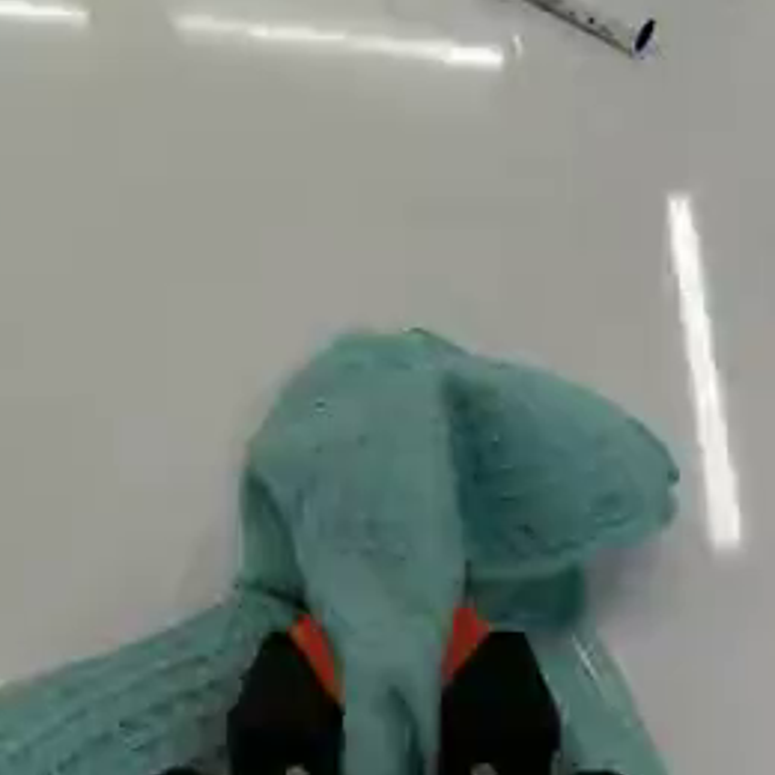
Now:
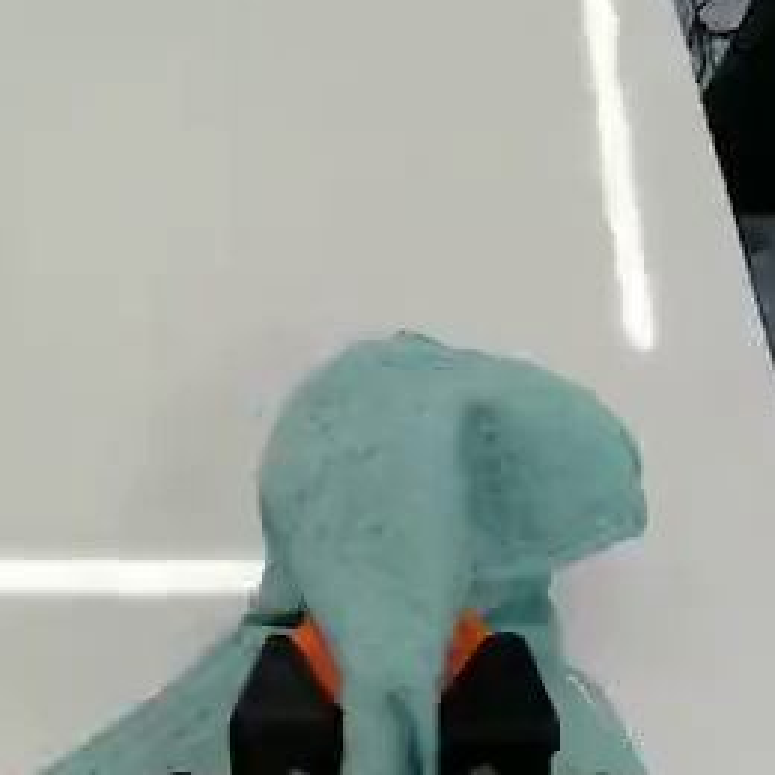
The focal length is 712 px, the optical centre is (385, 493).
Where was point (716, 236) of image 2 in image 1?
out of view
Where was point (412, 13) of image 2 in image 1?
[671, 251]
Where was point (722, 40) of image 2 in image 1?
out of view
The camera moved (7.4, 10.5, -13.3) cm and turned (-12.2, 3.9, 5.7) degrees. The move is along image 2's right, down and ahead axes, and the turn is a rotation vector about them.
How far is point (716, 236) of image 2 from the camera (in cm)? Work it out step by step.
In image 1: out of view, so can't triangulate
Estimated depth ≈ 38.0 cm
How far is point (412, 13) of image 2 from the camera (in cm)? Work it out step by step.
In image 1: (671, 251)
Lens distortion: small
Corrected for the turn = (671, 251) rotated by (12.2, -3.9, -5.7) degrees = (608, 46)
Disparity in x = 608 - 412 = 196 px
Pixels from centre = 608 - 385 = 223 px
Depth = (focal length × move right - pixels from centre × move ahead) / disparity = (712 × 7.4 - 223 × (-13.3)) / 196 = (5268.8 - (-2965.9)) / 196 = 8234.7 / 196 = 42.0 cm
